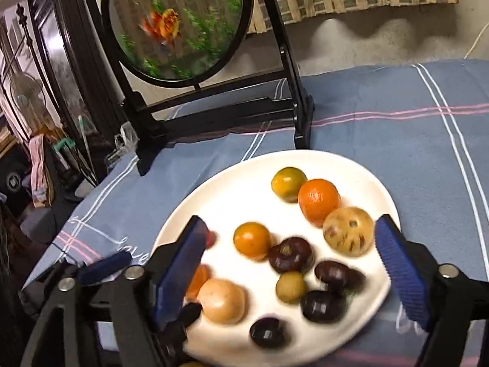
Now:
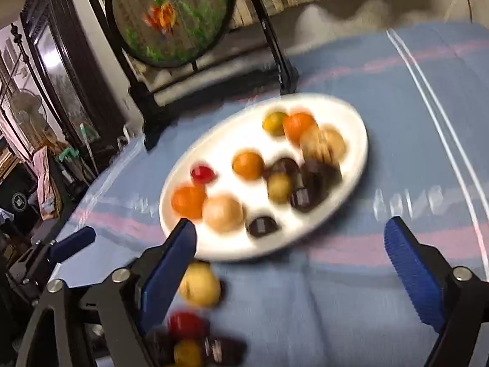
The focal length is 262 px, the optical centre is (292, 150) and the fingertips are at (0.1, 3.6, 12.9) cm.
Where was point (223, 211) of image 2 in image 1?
[222, 300]
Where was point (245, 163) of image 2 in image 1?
[250, 240]
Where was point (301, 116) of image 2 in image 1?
[321, 185]
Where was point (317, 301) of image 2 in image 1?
out of view
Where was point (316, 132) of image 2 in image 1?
[340, 216]
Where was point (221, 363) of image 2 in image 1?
out of view
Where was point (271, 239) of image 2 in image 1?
[277, 355]
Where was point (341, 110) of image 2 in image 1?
[369, 181]
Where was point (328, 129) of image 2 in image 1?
[355, 211]
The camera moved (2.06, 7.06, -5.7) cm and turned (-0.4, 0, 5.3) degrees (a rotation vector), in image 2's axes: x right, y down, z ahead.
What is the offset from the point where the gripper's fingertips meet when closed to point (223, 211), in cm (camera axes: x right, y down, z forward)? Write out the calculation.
Same point in image 1: (222, 300)
Lens distortion: too large to triangulate
Estimated depth ≈ 23.9 cm
Right of the camera ≈ -6.6 cm
Down from the camera ≈ 5.9 cm
Offset = (right, down, depth) − fingertips = (-6.6, 5.9, 23.9) − (0.1, 3.6, 12.9) = (-6.7, 2.3, 11.0) cm
Would closing now pinch that exact spot? no
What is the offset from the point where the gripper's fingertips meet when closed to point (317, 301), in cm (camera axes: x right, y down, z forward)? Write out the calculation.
Same point in image 1: out of view, so can't triangulate
Estimated depth ≈ 16.8 cm
Right of the camera ≈ 1.8 cm
Down from the camera ≈ 11.1 cm
Offset = (right, down, depth) − fingertips = (1.8, 11.1, 16.8) − (0.1, 3.6, 12.9) = (1.7, 7.5, 3.9) cm
Would closing now pinch that exact spot? no
